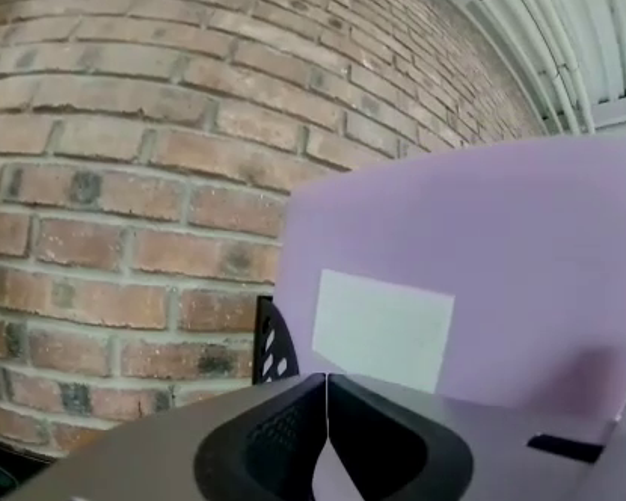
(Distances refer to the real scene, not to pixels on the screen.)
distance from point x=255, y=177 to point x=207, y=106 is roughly 4.4 inches
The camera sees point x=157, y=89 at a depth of 8.8 inches.
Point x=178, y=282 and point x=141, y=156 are 5.9 inches apart.
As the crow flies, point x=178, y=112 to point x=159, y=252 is 6.7 inches.
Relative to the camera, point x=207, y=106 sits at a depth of 9.8 inches.
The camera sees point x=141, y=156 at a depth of 8.6 inches.
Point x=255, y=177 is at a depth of 10.8 inches.
